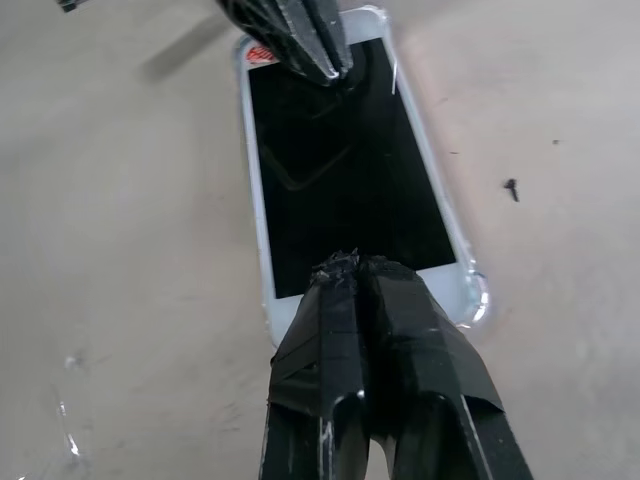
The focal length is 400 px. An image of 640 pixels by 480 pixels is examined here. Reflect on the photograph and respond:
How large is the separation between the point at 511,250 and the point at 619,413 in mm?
45

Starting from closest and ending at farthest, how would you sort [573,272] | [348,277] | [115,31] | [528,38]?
[348,277] → [573,272] → [528,38] → [115,31]

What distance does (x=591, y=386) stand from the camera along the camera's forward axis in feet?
0.308

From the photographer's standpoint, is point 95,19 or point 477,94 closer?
point 477,94

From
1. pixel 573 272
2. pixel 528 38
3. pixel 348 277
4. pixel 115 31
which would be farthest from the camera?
pixel 115 31

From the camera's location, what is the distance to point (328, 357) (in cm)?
6.1

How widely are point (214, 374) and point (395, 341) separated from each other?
0.072 m

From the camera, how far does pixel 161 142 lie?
14.5 cm

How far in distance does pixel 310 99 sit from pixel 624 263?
0.104 m

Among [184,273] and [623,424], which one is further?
[184,273]

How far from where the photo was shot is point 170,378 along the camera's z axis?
0.117 meters

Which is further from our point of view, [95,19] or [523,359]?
[95,19]

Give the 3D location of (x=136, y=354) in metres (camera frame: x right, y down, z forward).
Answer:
(-0.055, 0.035, 0.121)

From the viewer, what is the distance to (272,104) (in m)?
0.136

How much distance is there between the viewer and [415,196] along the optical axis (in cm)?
11.6

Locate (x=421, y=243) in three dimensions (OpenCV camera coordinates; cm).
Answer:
(3.0, 0.1, 11.1)

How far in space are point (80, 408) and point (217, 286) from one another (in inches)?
2.15

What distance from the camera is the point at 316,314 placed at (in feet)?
0.230

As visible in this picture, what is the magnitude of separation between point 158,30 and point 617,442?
20.1 cm

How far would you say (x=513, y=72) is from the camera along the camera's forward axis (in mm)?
128

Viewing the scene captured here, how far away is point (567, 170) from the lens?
0.114 meters

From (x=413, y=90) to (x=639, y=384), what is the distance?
10.4 cm

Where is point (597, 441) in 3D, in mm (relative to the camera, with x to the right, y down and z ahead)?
(65, 46, 89)
